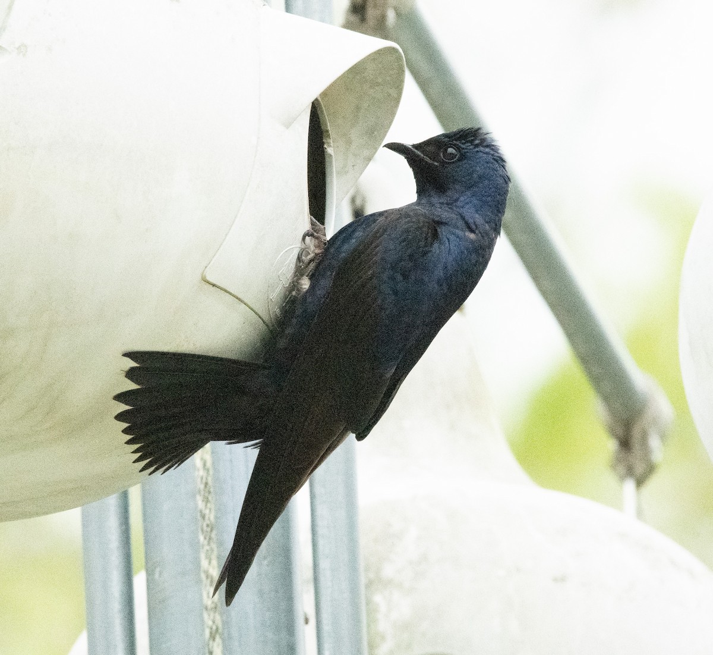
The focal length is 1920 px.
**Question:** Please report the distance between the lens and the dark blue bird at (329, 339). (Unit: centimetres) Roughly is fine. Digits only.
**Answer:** 66

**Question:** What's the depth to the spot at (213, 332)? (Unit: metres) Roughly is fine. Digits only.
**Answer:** 0.58

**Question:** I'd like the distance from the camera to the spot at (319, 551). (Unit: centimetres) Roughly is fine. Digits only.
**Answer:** 81

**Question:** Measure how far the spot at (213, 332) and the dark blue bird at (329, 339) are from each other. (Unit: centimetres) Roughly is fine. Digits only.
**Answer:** 8

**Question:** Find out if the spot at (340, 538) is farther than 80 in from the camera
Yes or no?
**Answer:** no

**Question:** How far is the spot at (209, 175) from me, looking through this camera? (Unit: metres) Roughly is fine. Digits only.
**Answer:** 0.55

